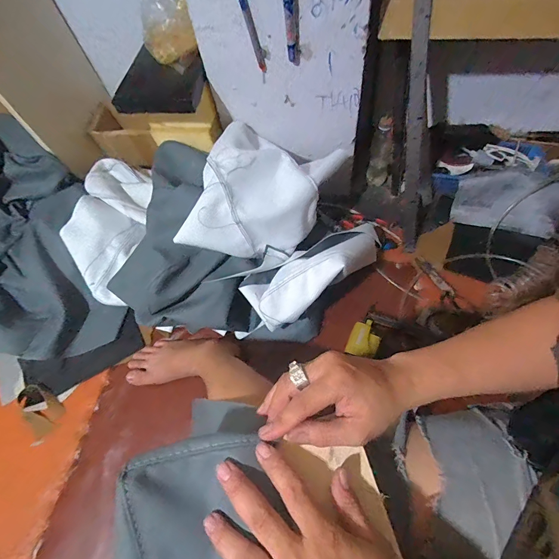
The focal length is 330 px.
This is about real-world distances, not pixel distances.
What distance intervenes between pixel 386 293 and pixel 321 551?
0.614m

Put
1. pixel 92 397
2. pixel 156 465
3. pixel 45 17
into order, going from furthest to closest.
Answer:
pixel 45 17
pixel 92 397
pixel 156 465

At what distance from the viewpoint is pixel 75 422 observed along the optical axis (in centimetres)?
73.8

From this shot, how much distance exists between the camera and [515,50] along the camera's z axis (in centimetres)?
69.3

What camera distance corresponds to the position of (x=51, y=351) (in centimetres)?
75.5

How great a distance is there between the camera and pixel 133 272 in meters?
0.721

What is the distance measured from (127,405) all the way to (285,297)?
0.412m

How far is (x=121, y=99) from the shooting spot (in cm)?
73.0

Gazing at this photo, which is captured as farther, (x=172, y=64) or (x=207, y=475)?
(x=172, y=64)

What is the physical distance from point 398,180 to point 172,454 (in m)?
0.861

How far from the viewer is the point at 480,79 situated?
77.4 cm

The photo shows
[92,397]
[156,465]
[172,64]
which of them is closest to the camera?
[156,465]

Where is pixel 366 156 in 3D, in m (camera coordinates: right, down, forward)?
(0.244, -0.340, 0.900)

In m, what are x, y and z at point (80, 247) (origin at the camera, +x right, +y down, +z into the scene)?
(-0.455, -0.073, 0.802)

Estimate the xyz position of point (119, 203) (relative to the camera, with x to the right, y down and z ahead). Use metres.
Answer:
(-0.392, -0.187, 0.852)

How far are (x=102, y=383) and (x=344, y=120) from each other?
2.589 ft

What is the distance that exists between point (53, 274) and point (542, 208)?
1.161 metres

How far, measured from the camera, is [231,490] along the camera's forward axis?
27.3 cm

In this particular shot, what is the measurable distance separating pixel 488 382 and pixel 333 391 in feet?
0.557

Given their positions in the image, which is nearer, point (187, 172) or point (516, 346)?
point (516, 346)

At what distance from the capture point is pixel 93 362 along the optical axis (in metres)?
0.783

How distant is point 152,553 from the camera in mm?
276
